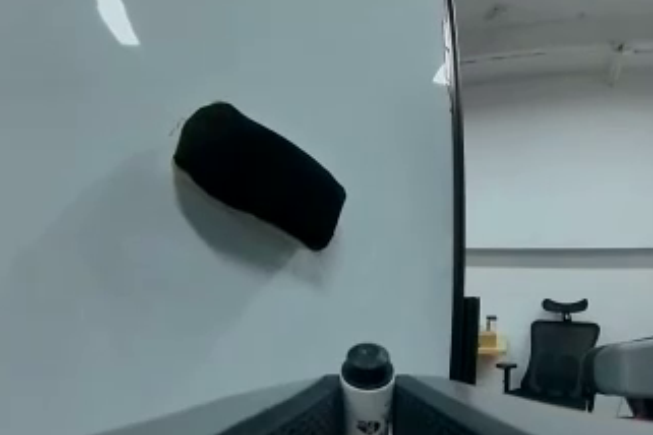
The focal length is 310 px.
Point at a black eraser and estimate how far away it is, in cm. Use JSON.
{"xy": [249, 167], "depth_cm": 17.4}
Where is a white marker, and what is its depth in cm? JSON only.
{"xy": [365, 373], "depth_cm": 10.5}
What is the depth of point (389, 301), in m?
0.284
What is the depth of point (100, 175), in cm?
14.9
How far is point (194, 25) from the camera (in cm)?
18.7
